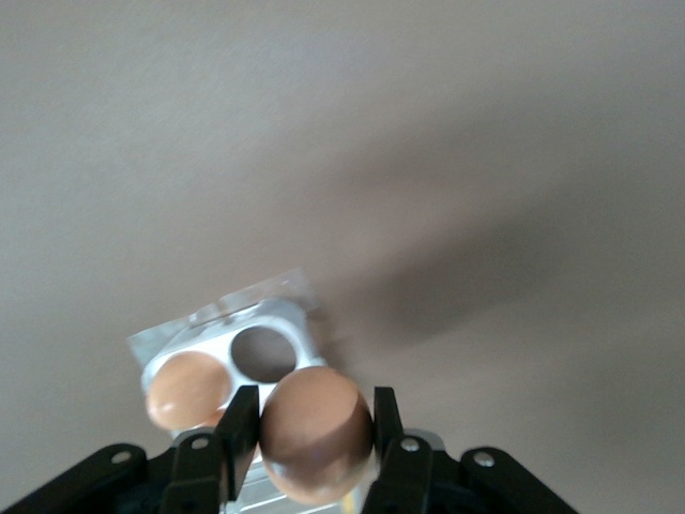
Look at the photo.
<question>what is distance of the empty cup at (x=265, y=354) to the camera
I need it in cm. Reply in plain English.</question>
<answer>27.1 centimetres from the camera.</answer>
<question>Quick sanity check: the spot at pixel (x=612, y=54) more than 10 centimetres out from the camera?</question>
<answer>yes</answer>
<question>Length of the straight line joining the spot at pixel (x=179, y=206) and the empty cup at (x=265, y=354) (cm)? Reply in plain English.</question>
<answer>Approximately 10.9 centimetres.</answer>
<question>How much distance separates the camera from the tray at (x=230, y=345) (cm)? Reply in plain English.</question>
<answer>24.9 centimetres.</answer>
<question>Which sits closer to the camera, the brown egg at (x=316, y=434) or the spot at pixel (x=179, y=206), in this frame? Reply in plain English.</question>
<answer>It's the brown egg at (x=316, y=434).</answer>
<question>Could you work out the distance between the brown egg at (x=316, y=434) and the spot at pixel (x=111, y=302) (cm)? Reply in plain English.</question>
<answer>Just about 19.3 centimetres.</answer>
<question>Depth to the spot at pixel (x=557, y=131), please. I need it in cm. Reply in plain English.</question>
<answer>Depth: 23.7 centimetres.</answer>
<question>Of the spot at pixel (x=531, y=137) and the spot at pixel (x=489, y=379), which one is farther from the camera? Reply in plain English.</question>
<answer>The spot at pixel (x=489, y=379), by depth.</answer>
